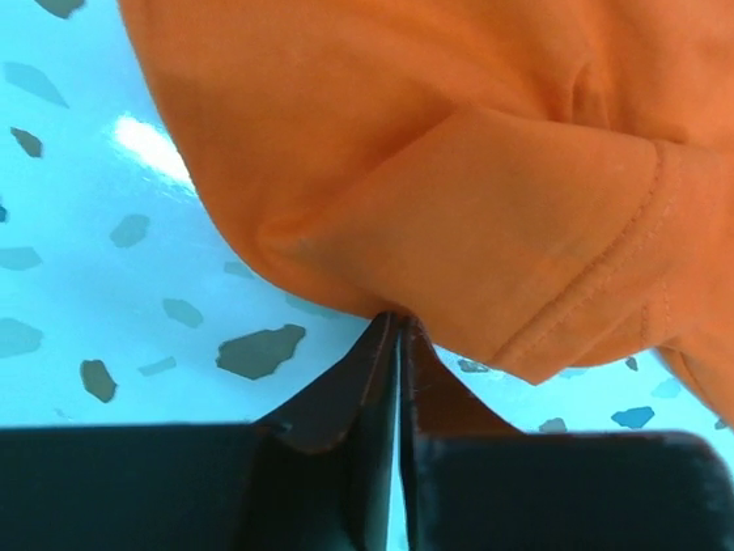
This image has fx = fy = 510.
aligned with the orange t-shirt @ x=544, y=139 within 30 mm? Return a boolean.
false

What's the remaining forward stroke to the orange t-shirt? No need to be exact.
approximately 19 mm

